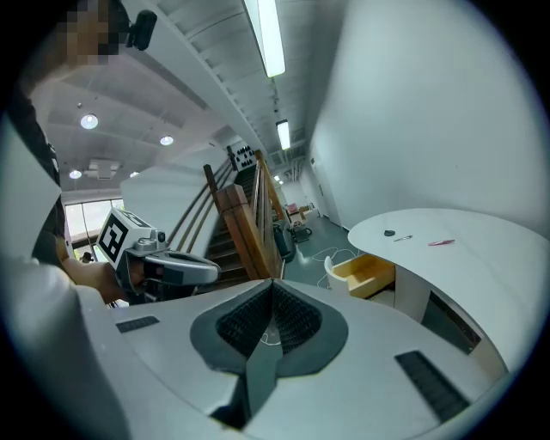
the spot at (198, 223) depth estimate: 2.3 metres.
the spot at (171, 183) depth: 2.0 metres.
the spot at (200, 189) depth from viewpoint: 2.7 metres.
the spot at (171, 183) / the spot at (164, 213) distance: 0.6 metres.
